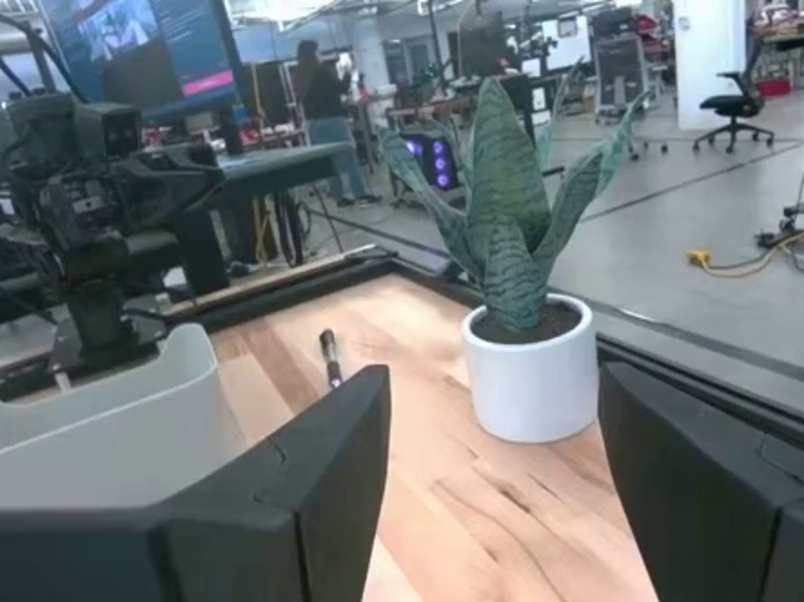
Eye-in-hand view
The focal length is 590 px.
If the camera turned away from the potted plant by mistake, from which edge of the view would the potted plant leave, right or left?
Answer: right
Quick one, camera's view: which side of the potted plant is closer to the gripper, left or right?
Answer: left
